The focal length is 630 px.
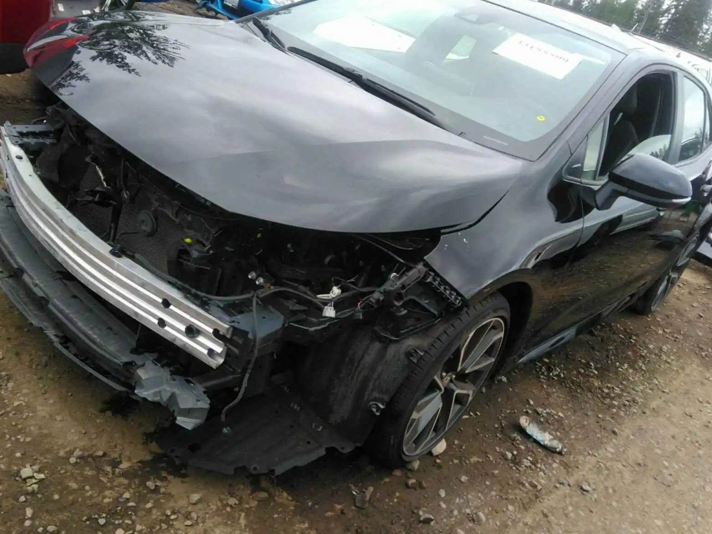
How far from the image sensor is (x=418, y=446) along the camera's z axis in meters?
2.65

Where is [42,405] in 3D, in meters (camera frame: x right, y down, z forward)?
(-1.20, 0.53, 2.37)

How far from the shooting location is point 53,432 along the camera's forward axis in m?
2.28

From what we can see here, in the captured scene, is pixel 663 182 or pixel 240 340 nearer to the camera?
pixel 240 340

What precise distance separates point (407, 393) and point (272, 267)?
691mm

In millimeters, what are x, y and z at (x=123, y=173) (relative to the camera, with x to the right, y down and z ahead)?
(-865, -346, 2296)

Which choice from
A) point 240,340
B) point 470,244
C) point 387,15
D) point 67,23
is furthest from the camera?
point 387,15

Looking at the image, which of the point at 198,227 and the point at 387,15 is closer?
the point at 198,227

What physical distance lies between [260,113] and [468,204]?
2.67 feet

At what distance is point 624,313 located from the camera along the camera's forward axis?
5.26 metres

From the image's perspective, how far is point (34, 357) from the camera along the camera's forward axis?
100 inches

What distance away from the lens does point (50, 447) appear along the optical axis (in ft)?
7.27

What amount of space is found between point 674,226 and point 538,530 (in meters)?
2.05

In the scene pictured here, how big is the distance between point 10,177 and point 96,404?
998 millimetres

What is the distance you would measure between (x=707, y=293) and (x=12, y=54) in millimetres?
6457

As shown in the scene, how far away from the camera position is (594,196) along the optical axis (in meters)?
2.72

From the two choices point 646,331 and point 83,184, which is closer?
point 83,184

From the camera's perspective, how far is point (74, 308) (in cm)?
223

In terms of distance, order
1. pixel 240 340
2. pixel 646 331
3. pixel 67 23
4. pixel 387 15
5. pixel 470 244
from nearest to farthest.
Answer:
pixel 240 340 < pixel 470 244 < pixel 67 23 < pixel 387 15 < pixel 646 331

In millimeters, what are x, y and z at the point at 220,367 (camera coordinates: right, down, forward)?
(-438, 324, 2004)

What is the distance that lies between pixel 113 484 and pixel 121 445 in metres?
0.18

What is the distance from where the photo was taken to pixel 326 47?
3.09m

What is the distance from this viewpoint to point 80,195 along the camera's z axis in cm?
251
